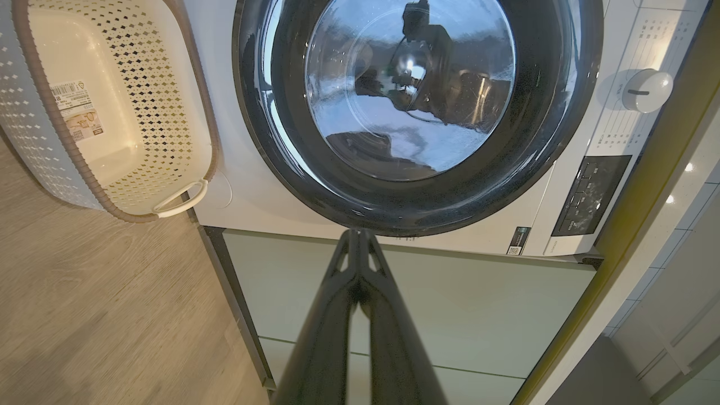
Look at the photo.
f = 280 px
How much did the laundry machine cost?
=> I can't tell its price from the photo.
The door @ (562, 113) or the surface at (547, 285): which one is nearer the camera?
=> The door @ (562, 113) is closer to the camera.
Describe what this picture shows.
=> A dark gripper points toward a white front-loading laundry machine with a round glass door, with a perforated basket beside it and pale green panels next to it.
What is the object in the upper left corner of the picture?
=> a plastic laundry basket
